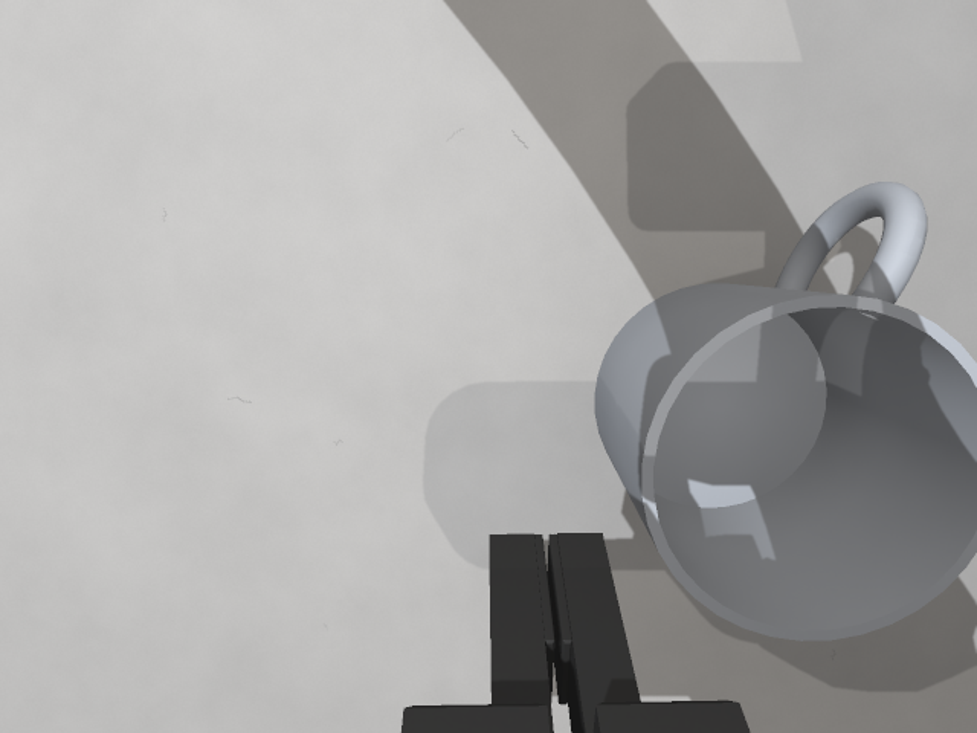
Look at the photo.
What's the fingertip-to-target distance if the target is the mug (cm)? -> 17.2 cm
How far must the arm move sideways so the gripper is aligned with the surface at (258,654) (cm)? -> 10.6 cm to the left
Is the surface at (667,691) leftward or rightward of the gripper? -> Right
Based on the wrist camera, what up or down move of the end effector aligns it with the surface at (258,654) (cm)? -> 15.0 cm down
